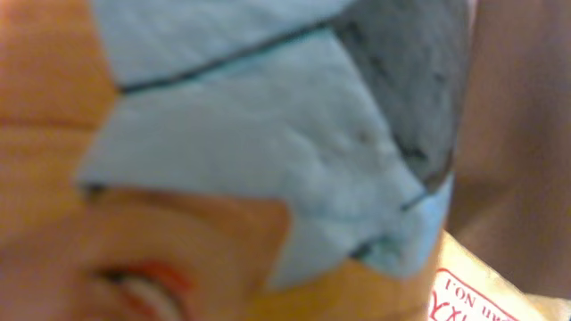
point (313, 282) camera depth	5.8 cm
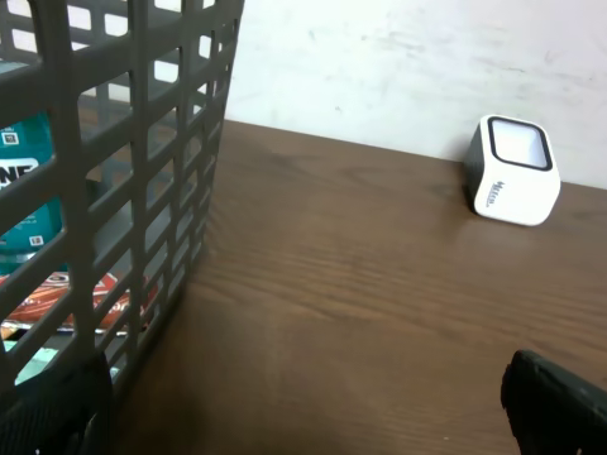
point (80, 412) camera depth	8.5 cm
